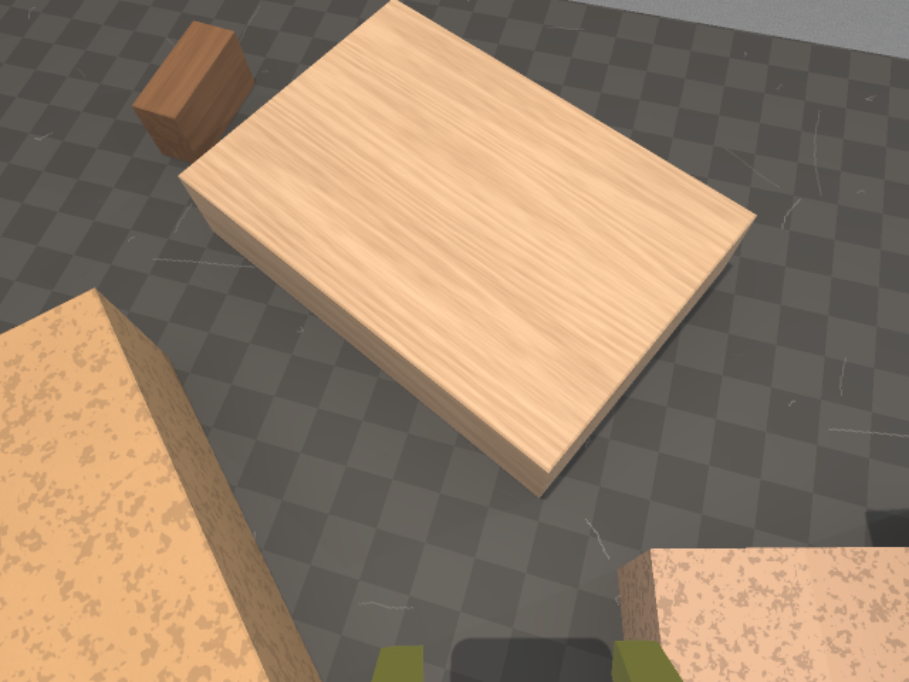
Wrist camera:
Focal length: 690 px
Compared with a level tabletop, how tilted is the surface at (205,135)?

90°.

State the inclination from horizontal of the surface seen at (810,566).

0°.

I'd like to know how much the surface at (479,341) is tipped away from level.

0°.

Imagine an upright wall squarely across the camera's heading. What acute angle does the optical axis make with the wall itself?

24°.

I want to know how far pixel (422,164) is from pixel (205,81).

4.7 inches.

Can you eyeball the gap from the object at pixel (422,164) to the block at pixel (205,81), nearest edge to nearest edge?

1.3 inches.

